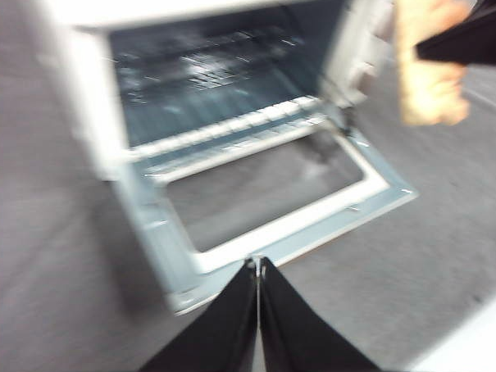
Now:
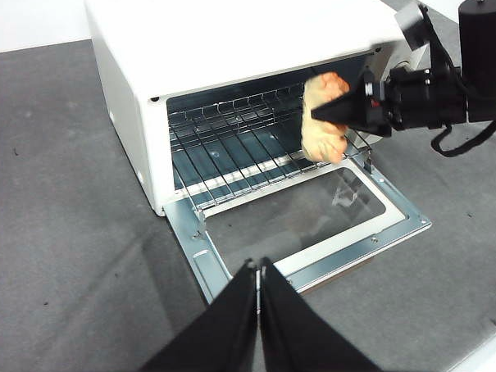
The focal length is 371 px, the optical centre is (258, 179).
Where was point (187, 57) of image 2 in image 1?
out of view
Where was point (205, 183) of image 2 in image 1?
[161, 143]
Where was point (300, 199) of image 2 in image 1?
[273, 164]
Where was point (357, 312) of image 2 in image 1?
[332, 290]
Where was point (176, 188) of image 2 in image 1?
[125, 147]
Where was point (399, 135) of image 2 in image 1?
[381, 94]
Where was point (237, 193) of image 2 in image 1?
[199, 156]
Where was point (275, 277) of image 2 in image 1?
on the gripper
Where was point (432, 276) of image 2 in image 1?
[414, 249]
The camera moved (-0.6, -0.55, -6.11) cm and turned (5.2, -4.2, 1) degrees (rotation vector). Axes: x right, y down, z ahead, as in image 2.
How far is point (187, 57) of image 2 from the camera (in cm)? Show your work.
In image 1: out of view, so can't triangulate
Depth ≈ 34.9 cm
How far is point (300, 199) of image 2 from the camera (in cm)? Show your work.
In image 1: (273, 164)
Lens distortion: small
Corrected for the turn = (273, 164) rotated by (-5.2, 4.2, -1) degrees = (300, 197)
Shift in y = 197 − 199 = -2 px, too small to triangulate
Depth ≈ 51.9 cm
